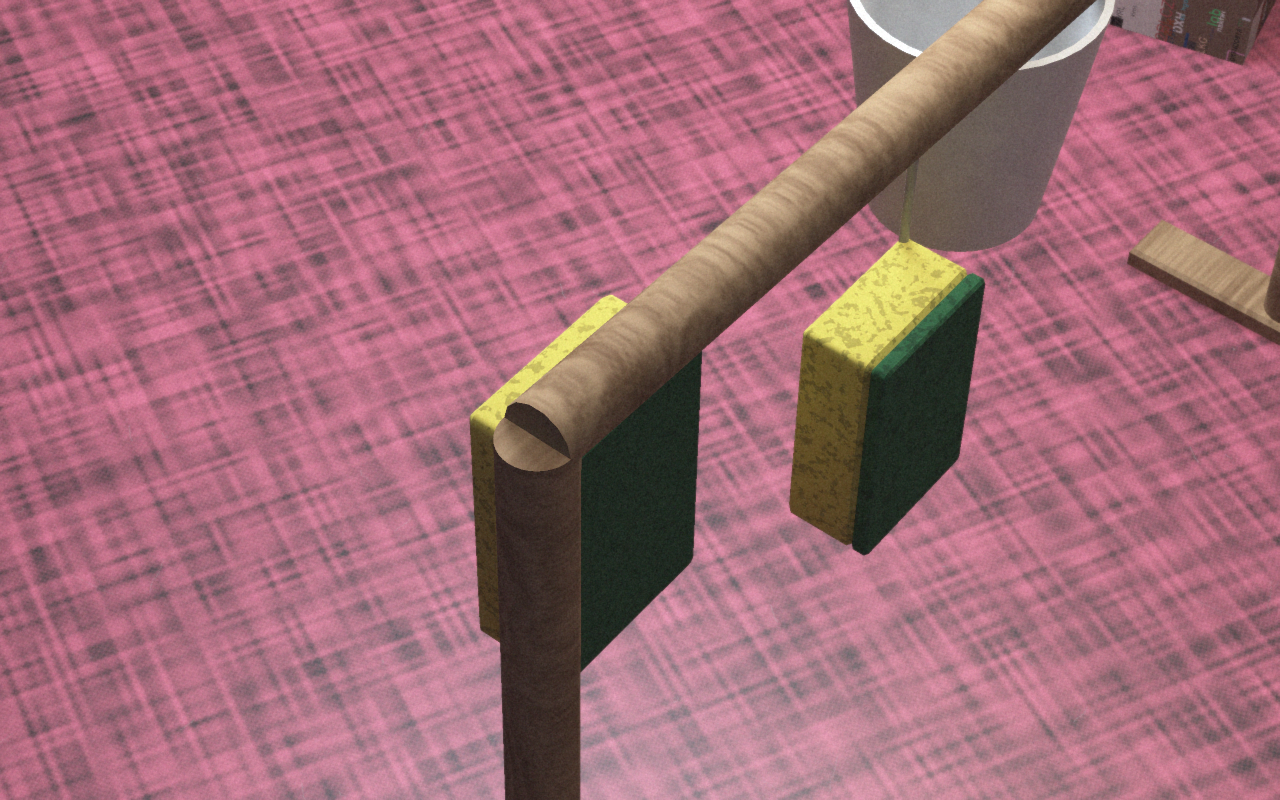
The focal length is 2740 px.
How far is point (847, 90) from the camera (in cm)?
142.6
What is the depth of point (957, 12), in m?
0.96
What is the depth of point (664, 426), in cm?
80.4
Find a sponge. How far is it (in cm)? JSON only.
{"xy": [884, 394], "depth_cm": 84.7}
